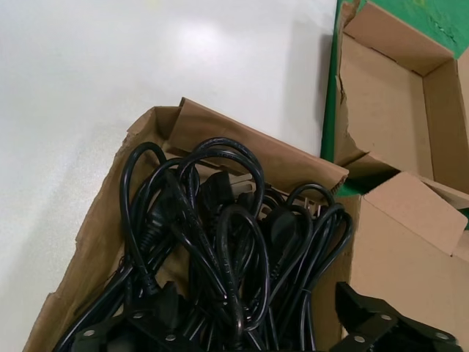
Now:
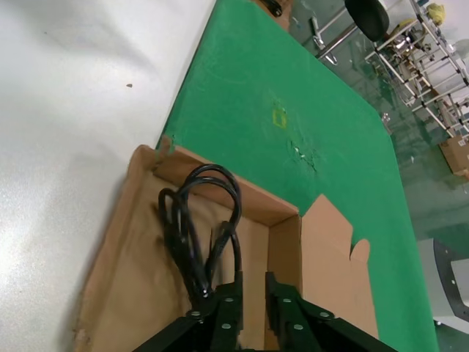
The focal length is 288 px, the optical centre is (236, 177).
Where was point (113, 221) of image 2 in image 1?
[341, 43]
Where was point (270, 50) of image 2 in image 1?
out of view
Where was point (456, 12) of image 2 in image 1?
out of view
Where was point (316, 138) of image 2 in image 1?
[453, 14]
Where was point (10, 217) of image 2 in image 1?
[275, 52]
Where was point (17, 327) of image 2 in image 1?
[295, 106]
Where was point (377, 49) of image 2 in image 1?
out of view
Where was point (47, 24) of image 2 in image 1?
out of view
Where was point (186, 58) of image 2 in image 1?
out of view
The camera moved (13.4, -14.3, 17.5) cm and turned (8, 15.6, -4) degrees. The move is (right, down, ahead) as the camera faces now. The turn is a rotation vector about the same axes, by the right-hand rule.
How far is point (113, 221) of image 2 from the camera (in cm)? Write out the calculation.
Match in image 1: (341, 43)
Lens distortion: small
Corrected for the turn = (341, 43) rotated by (-8, -15.6, 4) degrees = (262, 100)
Parallax in x = 262 − 113 = 149 px
Pixels from centre = 262 − 236 = 26 px
Depth = (focal length × move right − pixels from centre × move ahead) ÷ parallax = (288 × 13.4 − 26 × 17.5) ÷ 149 = (3859.2 − 455) ÷ 149 = 3404.2 ÷ 149 = 22.8 cm
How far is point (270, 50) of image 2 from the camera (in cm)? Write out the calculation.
Match in image 1: out of view, so can't triangulate
Estimated depth ≈ 58.5 cm
